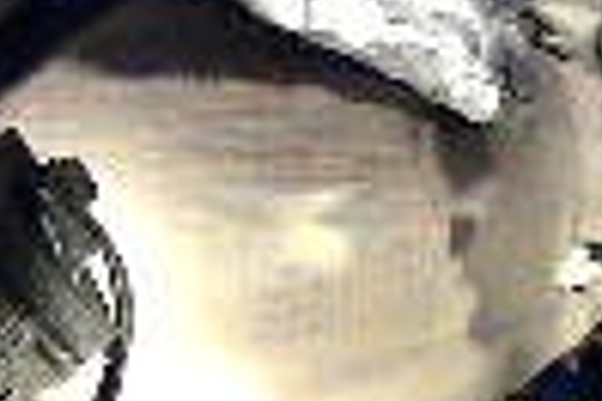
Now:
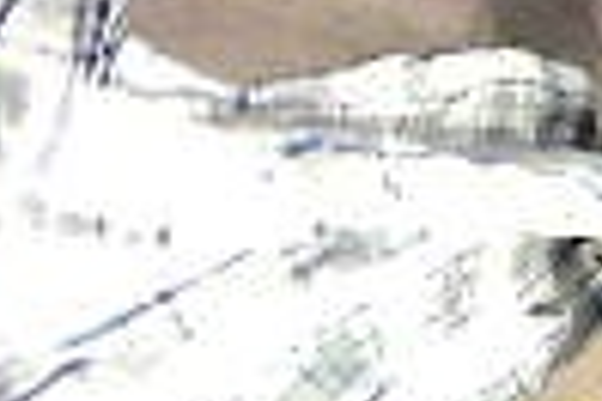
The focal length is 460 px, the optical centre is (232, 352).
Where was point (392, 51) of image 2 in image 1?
out of view
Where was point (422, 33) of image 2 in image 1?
out of view
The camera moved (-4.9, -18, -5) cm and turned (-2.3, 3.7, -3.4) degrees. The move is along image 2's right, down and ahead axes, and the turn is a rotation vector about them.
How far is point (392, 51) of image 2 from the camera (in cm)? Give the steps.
In image 1: out of view, so can't triangulate
Estimated depth ≈ 14.6 cm
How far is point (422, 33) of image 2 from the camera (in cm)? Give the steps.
In image 1: out of view, so can't triangulate
Estimated depth ≈ 14.9 cm
